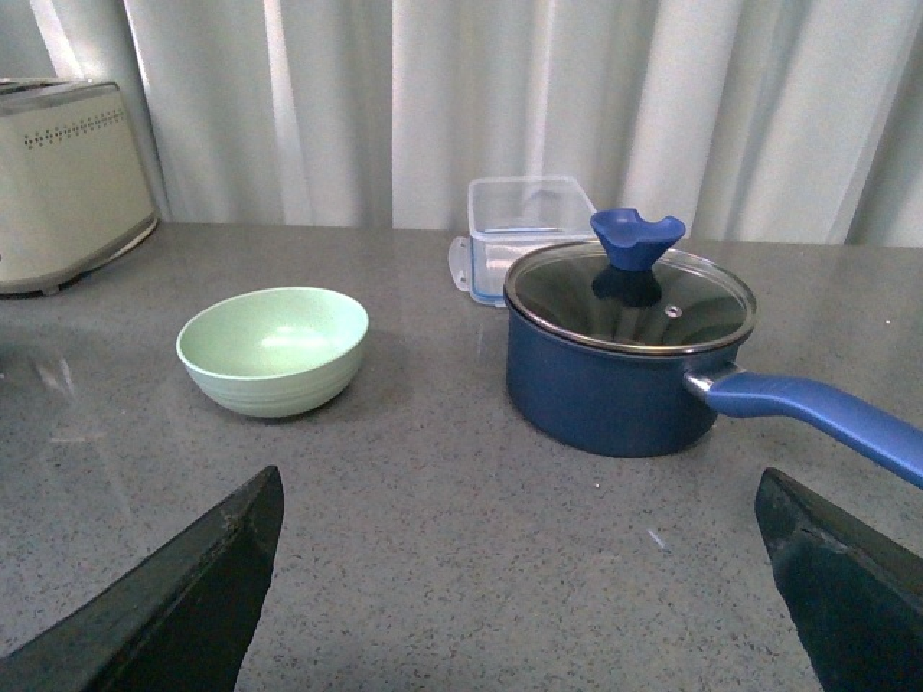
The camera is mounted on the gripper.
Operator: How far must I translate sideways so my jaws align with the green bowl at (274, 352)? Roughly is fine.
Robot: 16 centimeters to the left
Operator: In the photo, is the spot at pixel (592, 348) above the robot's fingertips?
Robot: yes
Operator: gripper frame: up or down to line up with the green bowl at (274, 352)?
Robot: down
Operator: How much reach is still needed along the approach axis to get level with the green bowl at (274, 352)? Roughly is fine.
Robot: around 33 centimeters
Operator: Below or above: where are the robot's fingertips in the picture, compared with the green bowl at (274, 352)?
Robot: below
